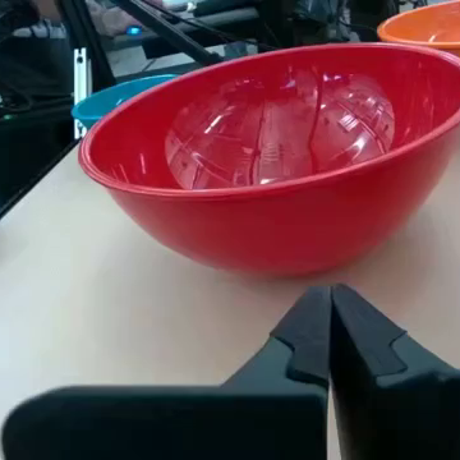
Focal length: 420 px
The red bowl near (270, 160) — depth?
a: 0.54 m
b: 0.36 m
b: 0.36 m

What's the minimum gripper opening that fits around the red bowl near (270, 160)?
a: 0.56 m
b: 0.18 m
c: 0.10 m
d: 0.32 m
b: 0.18 m

